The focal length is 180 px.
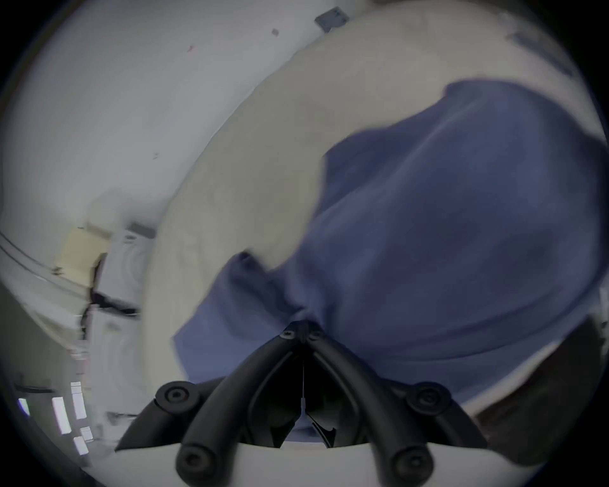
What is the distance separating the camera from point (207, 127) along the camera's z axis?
79.4 cm

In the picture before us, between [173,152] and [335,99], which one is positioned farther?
[173,152]

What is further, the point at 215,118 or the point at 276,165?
the point at 215,118

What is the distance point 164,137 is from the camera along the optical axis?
0.710 m

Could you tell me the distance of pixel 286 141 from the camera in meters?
0.216

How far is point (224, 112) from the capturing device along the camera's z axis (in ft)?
2.527

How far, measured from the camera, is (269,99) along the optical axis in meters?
0.348

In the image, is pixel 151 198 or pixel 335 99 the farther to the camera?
pixel 151 198

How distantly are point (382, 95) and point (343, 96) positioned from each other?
6.0 centimetres

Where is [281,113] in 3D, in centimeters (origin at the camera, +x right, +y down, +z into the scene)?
(-4.1, -23.6, 26.7)

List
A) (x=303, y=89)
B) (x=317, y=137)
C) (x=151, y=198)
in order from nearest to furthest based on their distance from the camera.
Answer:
(x=317, y=137), (x=303, y=89), (x=151, y=198)

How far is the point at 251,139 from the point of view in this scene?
0.287 m

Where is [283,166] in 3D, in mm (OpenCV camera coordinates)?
(-25, -92, 201)

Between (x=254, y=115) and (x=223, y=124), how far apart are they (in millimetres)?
321

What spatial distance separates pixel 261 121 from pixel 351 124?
0.226 meters

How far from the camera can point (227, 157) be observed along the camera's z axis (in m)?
0.329

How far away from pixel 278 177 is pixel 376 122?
125 millimetres

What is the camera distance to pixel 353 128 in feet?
0.533

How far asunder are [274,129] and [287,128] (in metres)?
0.034

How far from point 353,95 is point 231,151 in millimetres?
266

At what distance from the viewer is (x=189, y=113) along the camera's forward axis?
68.7cm

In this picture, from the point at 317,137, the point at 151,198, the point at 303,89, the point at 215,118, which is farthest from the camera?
the point at 151,198

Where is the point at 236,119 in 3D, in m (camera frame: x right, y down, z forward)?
(-0.211, -0.383, 0.443)
